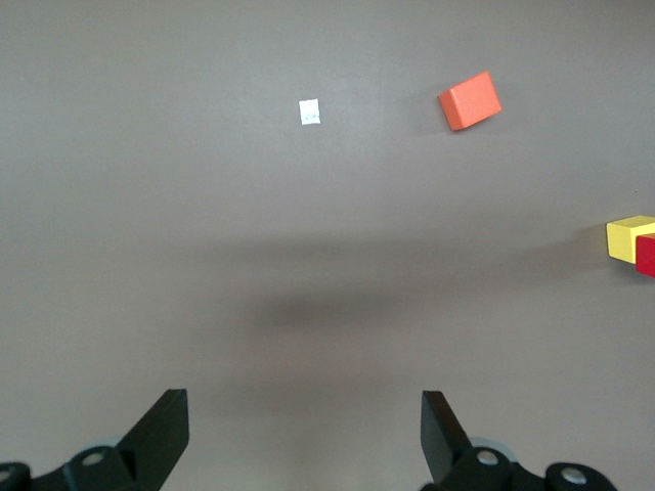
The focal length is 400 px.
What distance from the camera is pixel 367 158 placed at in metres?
0.532

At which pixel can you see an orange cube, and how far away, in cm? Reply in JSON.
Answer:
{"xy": [471, 99], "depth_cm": 48.1}

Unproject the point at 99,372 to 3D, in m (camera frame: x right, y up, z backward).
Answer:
(-0.348, -0.185, -0.592)

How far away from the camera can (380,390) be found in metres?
0.603

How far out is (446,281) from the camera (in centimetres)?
56.9

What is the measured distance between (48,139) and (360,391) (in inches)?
22.06

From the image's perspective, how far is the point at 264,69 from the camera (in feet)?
1.663

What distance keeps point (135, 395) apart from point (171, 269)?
0.691 ft

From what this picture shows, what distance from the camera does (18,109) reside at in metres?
0.513

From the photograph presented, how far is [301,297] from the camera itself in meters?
0.571

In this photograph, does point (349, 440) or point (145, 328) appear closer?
point (145, 328)

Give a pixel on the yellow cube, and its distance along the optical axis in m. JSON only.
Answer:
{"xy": [628, 238], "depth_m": 0.520}

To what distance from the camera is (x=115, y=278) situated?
0.562 meters

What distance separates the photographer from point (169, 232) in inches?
21.63

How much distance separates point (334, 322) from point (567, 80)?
17.83 inches

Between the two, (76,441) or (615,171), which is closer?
(615,171)

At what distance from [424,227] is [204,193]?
12.04 inches

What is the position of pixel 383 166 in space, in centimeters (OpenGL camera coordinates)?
(7.1, 11.3, -53.4)

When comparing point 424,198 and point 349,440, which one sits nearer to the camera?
point 424,198

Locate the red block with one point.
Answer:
(648, 256)
